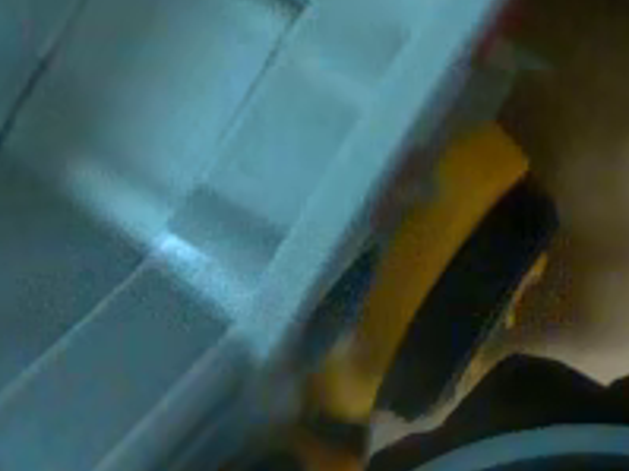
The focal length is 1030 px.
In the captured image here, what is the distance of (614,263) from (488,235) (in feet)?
0.110

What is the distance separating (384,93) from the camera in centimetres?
8.7

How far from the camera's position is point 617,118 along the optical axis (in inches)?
5.61

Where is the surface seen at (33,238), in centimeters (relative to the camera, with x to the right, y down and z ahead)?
(-2.2, 0.0, 9.2)

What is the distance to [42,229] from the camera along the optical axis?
9.2cm

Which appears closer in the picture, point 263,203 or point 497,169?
point 263,203

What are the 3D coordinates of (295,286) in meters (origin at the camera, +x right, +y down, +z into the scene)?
(-0.001, 0.004, 0.088)

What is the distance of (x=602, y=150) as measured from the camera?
0.144 metres

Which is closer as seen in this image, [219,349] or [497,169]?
[219,349]

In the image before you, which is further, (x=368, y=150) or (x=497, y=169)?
(x=497, y=169)

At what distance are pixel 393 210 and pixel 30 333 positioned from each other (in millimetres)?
32

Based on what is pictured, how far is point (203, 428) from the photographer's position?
87 mm

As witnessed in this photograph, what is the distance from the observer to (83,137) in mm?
93

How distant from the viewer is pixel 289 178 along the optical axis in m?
0.090

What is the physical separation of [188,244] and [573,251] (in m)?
0.072

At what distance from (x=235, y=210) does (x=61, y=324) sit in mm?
16

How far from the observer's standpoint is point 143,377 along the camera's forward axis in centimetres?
8.7

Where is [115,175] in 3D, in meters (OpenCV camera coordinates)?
(-0.016, -0.005, 0.092)

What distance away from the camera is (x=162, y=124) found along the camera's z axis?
0.299 feet
